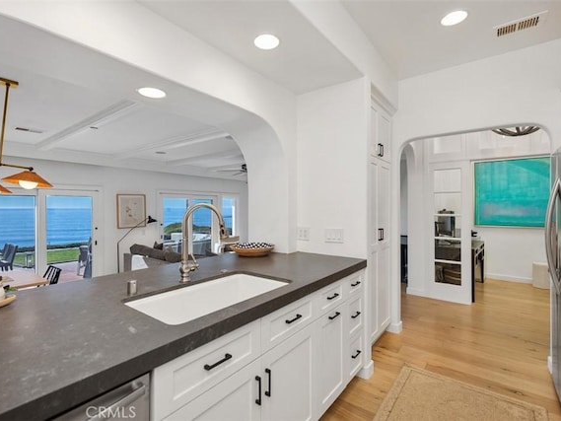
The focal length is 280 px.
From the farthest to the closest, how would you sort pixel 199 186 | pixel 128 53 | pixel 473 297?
pixel 199 186 > pixel 473 297 > pixel 128 53

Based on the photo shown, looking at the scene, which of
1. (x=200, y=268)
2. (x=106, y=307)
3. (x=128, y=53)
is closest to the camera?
(x=106, y=307)

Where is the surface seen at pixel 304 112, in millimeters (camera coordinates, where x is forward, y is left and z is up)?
(2638, -214, 905)

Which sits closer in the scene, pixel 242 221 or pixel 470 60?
pixel 470 60

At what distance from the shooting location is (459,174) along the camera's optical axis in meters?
4.13

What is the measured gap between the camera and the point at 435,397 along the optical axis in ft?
6.76

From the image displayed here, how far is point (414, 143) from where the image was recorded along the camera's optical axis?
4.38 metres

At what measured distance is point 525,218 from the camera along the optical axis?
4951 mm

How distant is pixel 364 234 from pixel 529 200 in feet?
14.3

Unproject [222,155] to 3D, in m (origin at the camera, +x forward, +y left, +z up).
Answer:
(5.48, 1.14, 1.07)

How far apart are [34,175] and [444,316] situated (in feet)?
15.4

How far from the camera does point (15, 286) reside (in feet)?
9.83

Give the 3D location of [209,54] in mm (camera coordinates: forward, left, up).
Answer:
(1830, 465, 1014)

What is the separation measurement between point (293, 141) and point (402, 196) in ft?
14.4

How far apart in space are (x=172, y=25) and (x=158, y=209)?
5580mm

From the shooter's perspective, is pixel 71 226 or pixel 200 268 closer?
pixel 200 268

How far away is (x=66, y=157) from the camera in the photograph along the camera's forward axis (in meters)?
4.89

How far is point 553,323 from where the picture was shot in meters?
2.17

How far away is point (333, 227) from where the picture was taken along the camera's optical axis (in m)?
2.47

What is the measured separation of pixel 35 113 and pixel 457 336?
5161mm

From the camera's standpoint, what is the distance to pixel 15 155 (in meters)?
4.36

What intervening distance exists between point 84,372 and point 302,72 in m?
2.23

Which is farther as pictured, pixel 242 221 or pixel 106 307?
pixel 242 221
